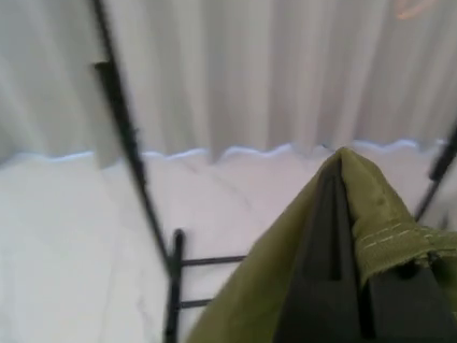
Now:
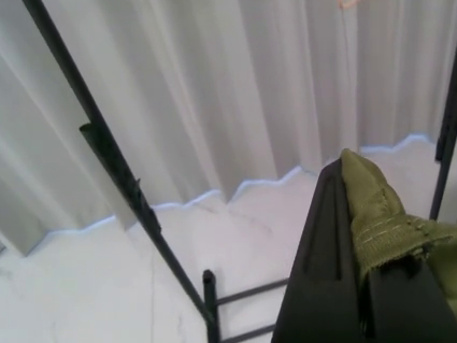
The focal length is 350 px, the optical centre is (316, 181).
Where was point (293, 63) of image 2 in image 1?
[310, 44]
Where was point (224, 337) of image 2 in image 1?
[184, 298]
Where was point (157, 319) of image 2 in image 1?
[119, 267]
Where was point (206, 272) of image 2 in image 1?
[178, 231]
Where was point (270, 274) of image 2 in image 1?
[241, 246]
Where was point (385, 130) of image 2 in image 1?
[381, 131]
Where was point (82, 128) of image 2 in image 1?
[93, 66]
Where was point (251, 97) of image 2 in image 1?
[260, 66]
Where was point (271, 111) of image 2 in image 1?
[277, 85]
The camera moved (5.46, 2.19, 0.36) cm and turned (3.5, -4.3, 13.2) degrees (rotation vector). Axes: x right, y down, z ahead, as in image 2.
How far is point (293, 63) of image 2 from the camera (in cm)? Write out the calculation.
Match in image 1: (310, 44)
Lens distortion: small
Corrected for the turn = (310, 44) rotated by (-3.5, 4.3, -13.2) degrees = (308, 70)
Disparity in x = 308 - 293 = 15 px
Pixels from centre = 308 - 316 = -8 px
Depth = (focal length * move right - pixels from centre * move ahead) / disparity = (350 * 5.46 - (-8) * 0.36) / 15 = (1911 - (-2.88)) / 15 = 1913.88 / 15 = 127.6 cm
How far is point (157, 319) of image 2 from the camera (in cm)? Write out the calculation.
Match in image 1: (119, 267)
Lens distortion: small
Corrected for the turn = (119, 267) rotated by (-3.5, 4.3, -13.2) degrees = (175, 326)
Disparity in x = 175 - 157 = 18 px
Pixels from centre = 175 - 316 = -141 px
Depth = (focal length * move right - pixels from centre * move ahead) / disparity = (350 * 5.46 - (-141) * 0.36) / 18 = (1911 - (-50.76)) / 18 = 1961.76 / 18 = 109.0 cm
